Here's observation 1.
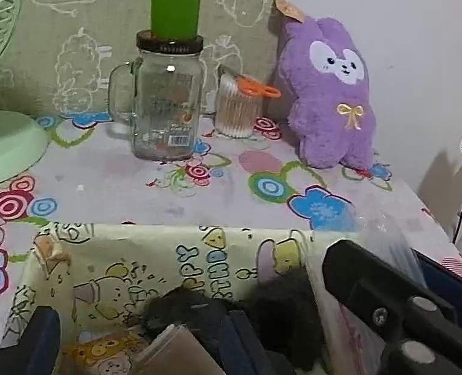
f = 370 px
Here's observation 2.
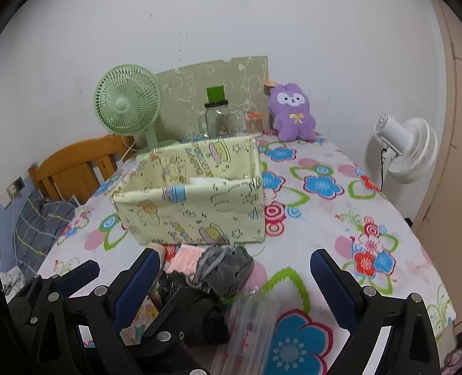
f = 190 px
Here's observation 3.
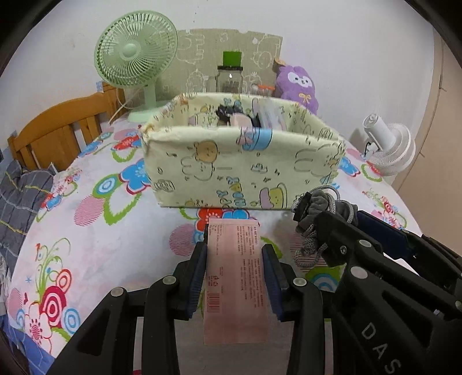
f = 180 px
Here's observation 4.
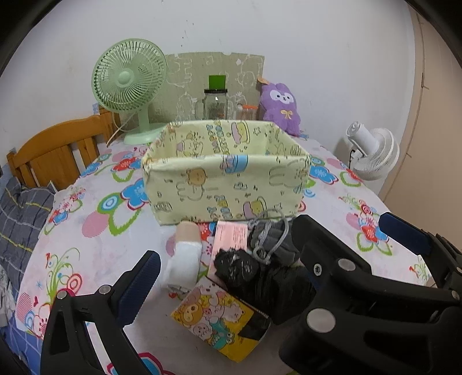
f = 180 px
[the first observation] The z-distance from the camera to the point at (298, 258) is 20.1 cm.
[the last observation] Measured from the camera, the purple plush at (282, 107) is 51.7 cm away.
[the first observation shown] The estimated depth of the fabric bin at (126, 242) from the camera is 17.4 cm.
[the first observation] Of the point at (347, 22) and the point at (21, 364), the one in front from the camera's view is the point at (21, 364).
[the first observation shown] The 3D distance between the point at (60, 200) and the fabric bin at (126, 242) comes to 19.6 cm.
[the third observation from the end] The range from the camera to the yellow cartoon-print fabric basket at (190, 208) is 21.5 cm.
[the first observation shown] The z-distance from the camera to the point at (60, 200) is 33.3 cm.
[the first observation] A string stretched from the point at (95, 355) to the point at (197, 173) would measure 26.8 cm.
